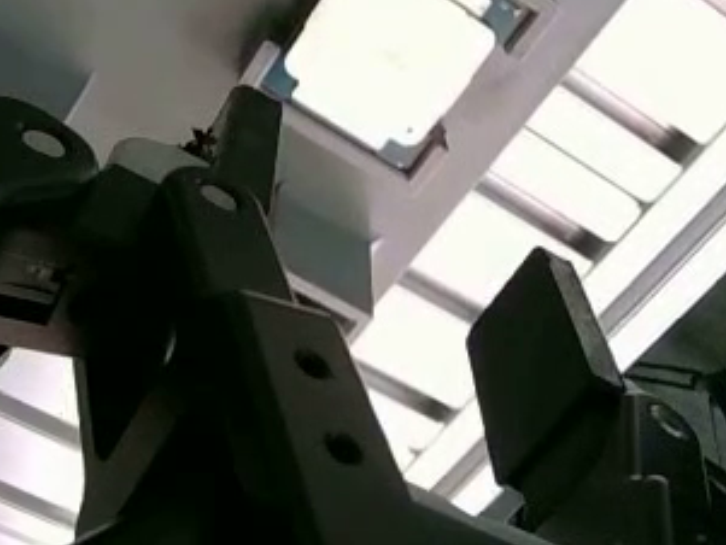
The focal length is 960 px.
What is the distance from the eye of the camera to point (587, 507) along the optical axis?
4.33 inches

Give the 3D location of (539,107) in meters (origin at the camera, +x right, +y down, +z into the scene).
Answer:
(0.049, -0.046, 0.267)

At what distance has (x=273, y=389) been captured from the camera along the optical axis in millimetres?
82

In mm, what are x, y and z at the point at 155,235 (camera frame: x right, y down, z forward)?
(-23, -4, 107)

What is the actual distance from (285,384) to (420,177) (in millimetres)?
185

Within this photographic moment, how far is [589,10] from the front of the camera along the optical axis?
252 mm

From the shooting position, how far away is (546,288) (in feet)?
0.480

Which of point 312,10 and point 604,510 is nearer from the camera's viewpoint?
point 604,510

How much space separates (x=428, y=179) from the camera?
10.93 inches

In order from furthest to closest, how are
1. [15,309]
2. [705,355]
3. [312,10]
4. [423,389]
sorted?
1. [705,355]
2. [423,389]
3. [312,10]
4. [15,309]

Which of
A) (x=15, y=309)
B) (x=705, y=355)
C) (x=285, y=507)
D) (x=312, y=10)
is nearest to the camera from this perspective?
(x=285, y=507)

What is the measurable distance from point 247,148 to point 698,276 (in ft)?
0.708

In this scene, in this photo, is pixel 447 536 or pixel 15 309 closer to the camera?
pixel 447 536

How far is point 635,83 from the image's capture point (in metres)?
0.272

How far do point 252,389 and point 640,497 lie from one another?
44 millimetres

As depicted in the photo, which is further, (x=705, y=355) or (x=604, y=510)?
(x=705, y=355)

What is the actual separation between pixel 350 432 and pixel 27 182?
0.045m

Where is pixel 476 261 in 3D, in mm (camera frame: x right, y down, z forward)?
(35, -3, 303)

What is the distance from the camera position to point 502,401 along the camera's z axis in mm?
143

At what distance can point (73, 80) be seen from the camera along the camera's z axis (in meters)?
0.257

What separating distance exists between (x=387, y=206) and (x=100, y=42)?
93 millimetres

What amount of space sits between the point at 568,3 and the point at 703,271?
0.103m

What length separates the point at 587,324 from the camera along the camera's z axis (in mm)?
141
